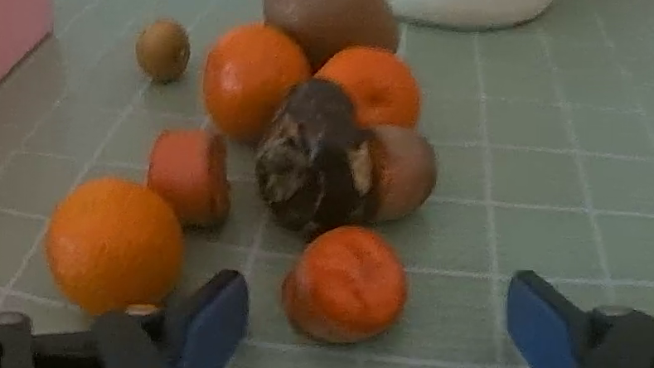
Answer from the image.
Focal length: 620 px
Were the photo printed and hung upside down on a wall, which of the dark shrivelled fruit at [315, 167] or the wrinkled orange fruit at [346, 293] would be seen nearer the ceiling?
the wrinkled orange fruit
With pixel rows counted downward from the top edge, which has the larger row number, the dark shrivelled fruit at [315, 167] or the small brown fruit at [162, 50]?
the dark shrivelled fruit
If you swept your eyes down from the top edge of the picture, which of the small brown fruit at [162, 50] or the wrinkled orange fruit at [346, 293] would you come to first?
the small brown fruit
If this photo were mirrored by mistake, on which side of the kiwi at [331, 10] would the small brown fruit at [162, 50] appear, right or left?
right
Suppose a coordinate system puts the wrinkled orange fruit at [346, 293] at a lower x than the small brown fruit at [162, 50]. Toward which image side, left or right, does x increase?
left
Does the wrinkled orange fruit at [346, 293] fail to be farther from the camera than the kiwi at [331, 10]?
yes
